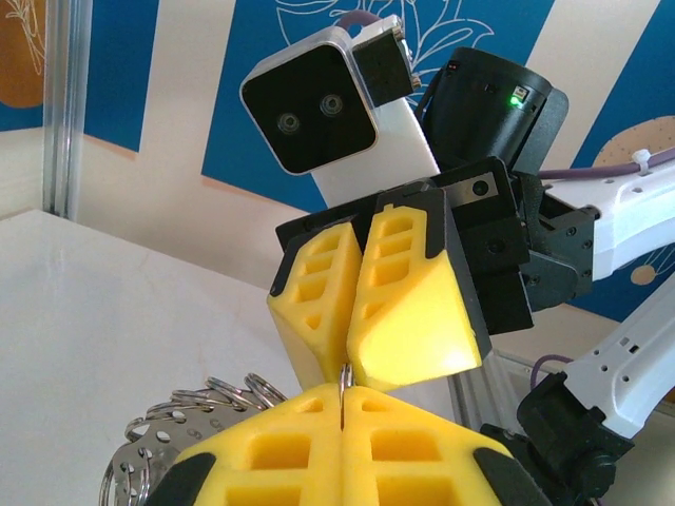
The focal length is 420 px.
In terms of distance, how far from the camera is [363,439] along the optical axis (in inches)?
2.66

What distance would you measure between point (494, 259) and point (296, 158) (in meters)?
0.09

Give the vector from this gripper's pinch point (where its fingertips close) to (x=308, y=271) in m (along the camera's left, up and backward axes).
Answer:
(0.011, 0.028, -0.045)

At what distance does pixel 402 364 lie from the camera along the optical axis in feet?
0.33

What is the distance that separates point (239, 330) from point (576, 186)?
1.425 ft

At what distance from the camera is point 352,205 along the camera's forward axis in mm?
168

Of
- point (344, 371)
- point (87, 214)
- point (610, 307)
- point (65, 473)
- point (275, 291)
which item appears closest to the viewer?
point (344, 371)

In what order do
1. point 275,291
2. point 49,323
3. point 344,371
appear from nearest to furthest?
point 344,371
point 275,291
point 49,323

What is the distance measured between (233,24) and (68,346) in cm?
48.2

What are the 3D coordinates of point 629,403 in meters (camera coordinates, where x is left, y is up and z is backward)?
(-0.253, -0.131, -0.357)

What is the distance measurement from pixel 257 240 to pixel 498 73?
560mm

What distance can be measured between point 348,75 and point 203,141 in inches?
22.94

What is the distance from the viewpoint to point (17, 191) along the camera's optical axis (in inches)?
25.31

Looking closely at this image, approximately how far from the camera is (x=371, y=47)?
0.460ft

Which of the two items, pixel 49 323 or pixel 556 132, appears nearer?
pixel 556 132

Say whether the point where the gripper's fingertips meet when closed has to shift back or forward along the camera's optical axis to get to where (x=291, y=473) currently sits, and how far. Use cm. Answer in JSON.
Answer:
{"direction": "back", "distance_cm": 3.5}

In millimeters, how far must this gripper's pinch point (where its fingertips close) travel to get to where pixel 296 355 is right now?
27

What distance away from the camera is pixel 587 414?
1.209 feet

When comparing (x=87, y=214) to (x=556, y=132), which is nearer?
(x=556, y=132)

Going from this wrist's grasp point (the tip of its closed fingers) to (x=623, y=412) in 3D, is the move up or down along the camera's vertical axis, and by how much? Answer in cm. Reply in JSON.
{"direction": "down", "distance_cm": 10.5}

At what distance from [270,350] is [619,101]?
0.59 m

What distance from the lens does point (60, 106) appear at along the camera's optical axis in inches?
25.57

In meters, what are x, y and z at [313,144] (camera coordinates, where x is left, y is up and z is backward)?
(0.009, 0.041, -0.159)

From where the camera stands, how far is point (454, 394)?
0.59 m

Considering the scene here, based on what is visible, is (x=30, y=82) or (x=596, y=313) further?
(x=596, y=313)

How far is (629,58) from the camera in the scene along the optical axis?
1.824 ft

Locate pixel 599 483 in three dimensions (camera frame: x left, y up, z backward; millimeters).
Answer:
(-237, -209, -372)
